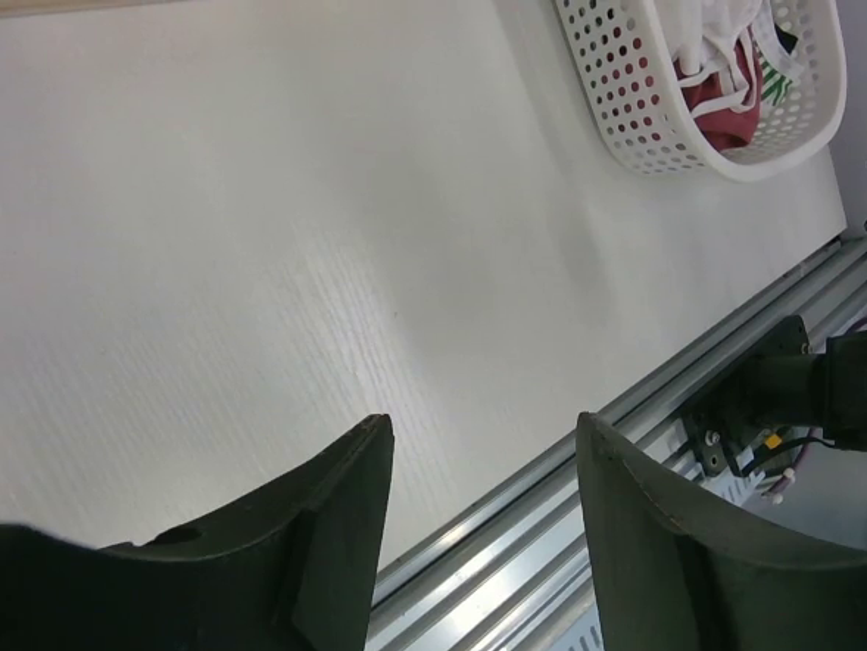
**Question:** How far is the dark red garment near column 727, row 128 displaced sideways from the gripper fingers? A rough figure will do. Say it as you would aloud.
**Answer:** right: seven inches

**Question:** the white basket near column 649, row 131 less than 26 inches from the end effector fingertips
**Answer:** yes

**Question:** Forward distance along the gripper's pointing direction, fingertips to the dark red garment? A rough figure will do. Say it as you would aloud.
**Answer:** twelve inches

